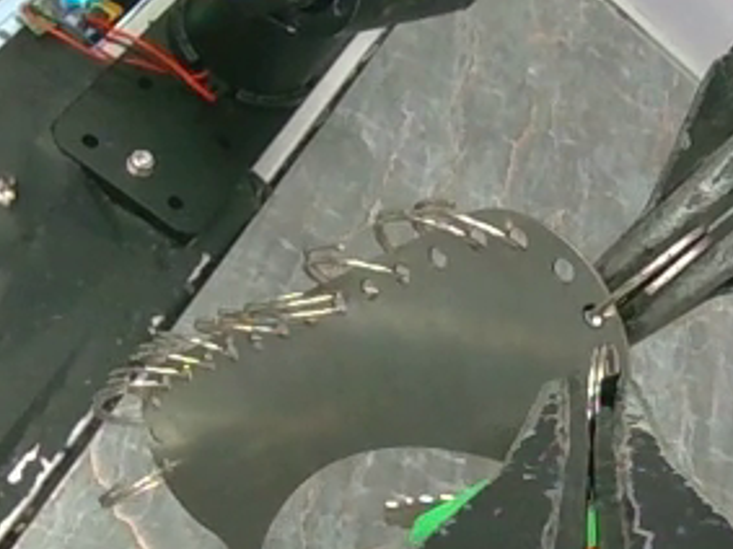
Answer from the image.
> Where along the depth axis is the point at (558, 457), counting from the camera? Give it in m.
0.110 metres
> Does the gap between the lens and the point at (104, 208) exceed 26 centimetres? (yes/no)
yes
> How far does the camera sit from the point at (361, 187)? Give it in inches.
21.3 inches
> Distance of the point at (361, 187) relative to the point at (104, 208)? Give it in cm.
12.1 centimetres
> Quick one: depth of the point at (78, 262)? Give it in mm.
459 millimetres
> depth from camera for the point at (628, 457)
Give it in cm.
10.9 centimetres
